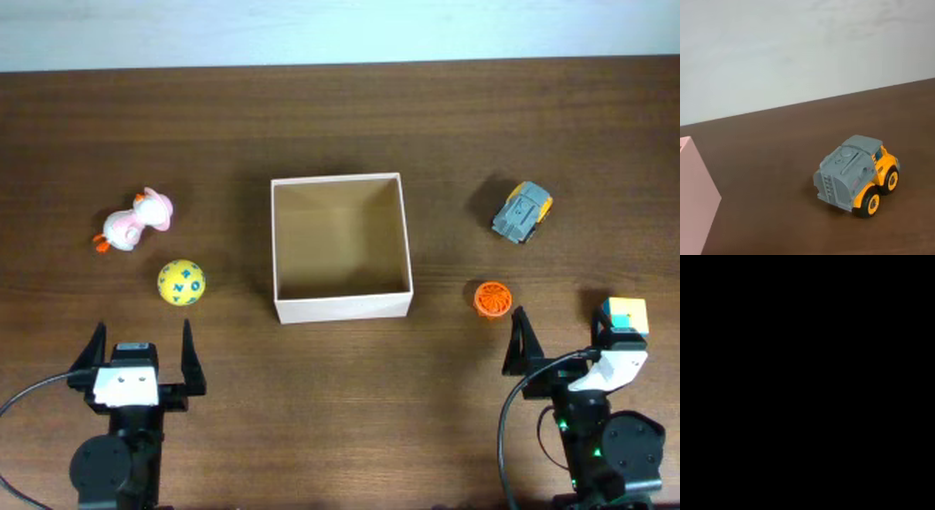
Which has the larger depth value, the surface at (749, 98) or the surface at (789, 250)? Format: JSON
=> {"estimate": "surface at (749, 98)"}
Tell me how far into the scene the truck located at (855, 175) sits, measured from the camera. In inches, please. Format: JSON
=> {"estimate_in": 11.1}
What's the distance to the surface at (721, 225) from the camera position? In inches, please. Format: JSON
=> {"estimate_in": 13.7}
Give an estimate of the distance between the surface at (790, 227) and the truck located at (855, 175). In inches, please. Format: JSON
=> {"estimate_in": 4.0}
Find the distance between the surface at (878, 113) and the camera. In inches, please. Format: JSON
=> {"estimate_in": 20.0}
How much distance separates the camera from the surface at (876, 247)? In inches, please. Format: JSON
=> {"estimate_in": 10.9}
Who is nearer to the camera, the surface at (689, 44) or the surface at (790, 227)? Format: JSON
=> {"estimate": "surface at (790, 227)"}
